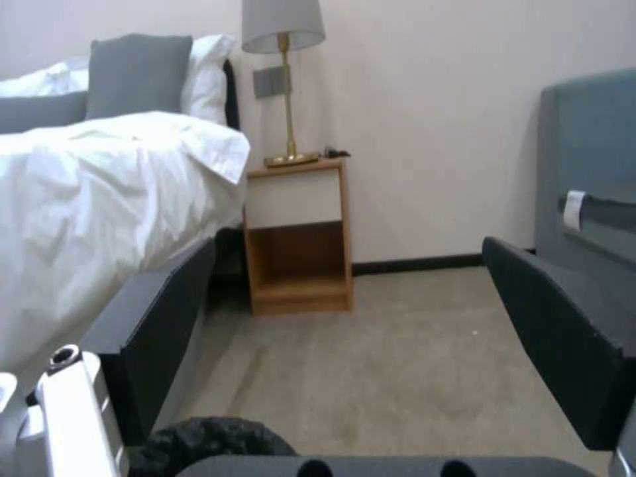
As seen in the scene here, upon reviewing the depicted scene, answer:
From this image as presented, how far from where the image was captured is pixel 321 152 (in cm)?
152.2

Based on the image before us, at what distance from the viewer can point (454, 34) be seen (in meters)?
1.361

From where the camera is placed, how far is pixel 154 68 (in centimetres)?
118.4

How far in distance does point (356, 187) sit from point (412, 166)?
265 millimetres

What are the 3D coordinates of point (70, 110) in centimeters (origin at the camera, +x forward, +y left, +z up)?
(119.2, 92.9, 36.7)

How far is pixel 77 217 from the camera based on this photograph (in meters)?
0.540

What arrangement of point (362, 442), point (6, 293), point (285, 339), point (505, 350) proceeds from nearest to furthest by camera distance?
1. point (6, 293)
2. point (362, 442)
3. point (505, 350)
4. point (285, 339)

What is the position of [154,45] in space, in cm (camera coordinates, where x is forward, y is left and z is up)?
(120.9, 62.5, 55.7)

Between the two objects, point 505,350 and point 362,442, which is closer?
point 362,442

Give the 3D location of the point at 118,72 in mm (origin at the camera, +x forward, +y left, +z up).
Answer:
(1163, 733, 462)

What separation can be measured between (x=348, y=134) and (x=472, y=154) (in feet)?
1.829

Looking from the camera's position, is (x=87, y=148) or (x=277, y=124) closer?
(x=87, y=148)

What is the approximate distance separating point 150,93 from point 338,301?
905 mm

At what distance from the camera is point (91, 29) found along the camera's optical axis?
1.531m

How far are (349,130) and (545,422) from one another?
1.096m

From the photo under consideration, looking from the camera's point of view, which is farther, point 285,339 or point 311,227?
point 311,227

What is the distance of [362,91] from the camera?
1.451 meters

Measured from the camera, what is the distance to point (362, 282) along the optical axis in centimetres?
151.6

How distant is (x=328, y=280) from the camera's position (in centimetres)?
138.1

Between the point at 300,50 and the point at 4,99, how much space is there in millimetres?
1123

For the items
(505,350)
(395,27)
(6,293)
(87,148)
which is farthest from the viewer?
(395,27)

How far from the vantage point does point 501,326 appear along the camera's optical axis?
1071mm

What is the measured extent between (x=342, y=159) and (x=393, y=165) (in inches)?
13.76
